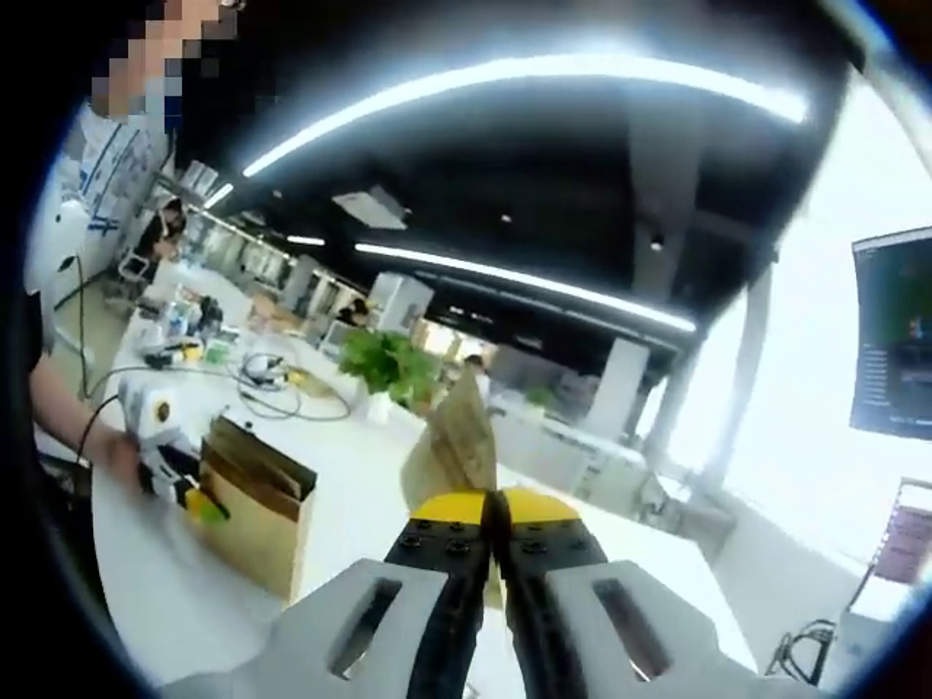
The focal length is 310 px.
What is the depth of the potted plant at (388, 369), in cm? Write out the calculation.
Actual size ≈ 28.9 cm
Edge pixels: (364, 330), (409, 403)
Size in the image = √((409 − 364)² + (403 − 330)²) = 86 px
Distance = focal length × actual size / size in the image = 310 × 28.9 / 86 = 104.2 cm
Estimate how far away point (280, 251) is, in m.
4.650
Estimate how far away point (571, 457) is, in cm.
123.0
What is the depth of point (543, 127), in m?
1.994
